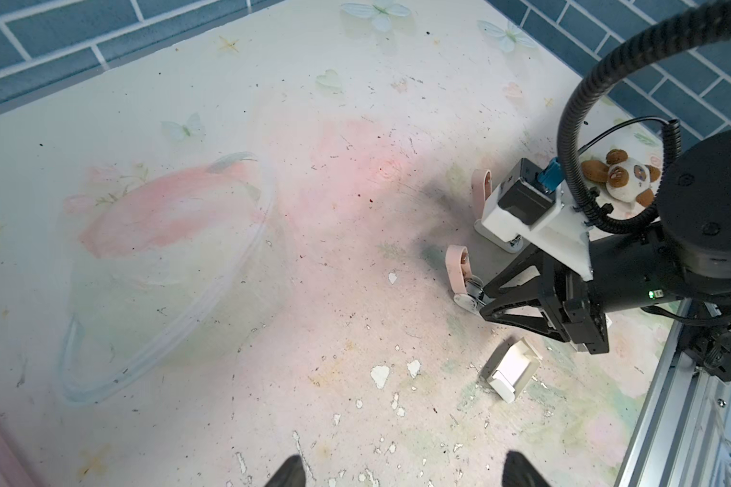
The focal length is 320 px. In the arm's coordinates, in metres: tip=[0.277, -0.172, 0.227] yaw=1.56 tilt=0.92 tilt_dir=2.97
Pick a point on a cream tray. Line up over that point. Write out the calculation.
Cream tray: at (510, 368)
Going straight down, the gripper lands at: (347, 451)
Error right in the picture ≈ 0.164 m
Error up in the picture ≈ 0.072 m
Picture right, in the arm's axes = (cos(yaw), sin(yaw)) = (cos(1.56), sin(1.56)) = (0.011, 1.000)
Picture up, in the arm's axes = (-sin(yaw), cos(yaw)) = (-1.000, 0.011)
Move = error right × picture right + error up × picture up = 0.164 × (0.011, 1.000) + 0.072 × (-1.000, 0.011) = (-0.070, 0.165) m
Goal = tip + move = (0.277, -0.172) + (-0.070, 0.165) = (0.207, -0.007) m
Length of the move = √((-0.070)² + 0.165²) = 0.179 m
Lined up before moving (within 0.02 m)? 0.179 ≥ 0.02, so no
